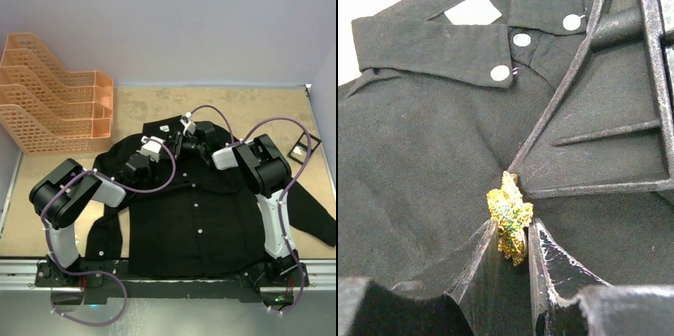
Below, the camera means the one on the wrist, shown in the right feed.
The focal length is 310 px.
measured depth of the collar located at (429, 46) (centimetres) ... 19.8
distance from fingertips to the golden leaf brooch located at (510, 215) (centimetres) ... 0.9
the collar located at (429, 46) left/right of gripper ... left
